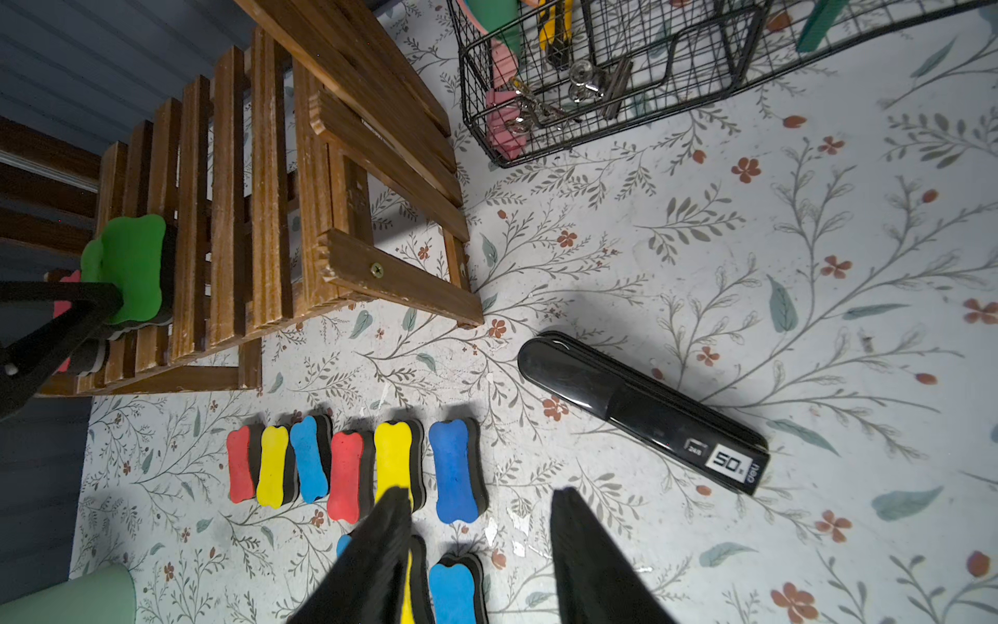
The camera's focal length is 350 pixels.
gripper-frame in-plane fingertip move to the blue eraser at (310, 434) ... Left: 7in, then down: 7in.
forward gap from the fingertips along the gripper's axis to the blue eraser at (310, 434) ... 7in.
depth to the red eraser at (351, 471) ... 12in.
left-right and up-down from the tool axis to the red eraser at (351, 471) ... Left: 5in, then down: 7in.
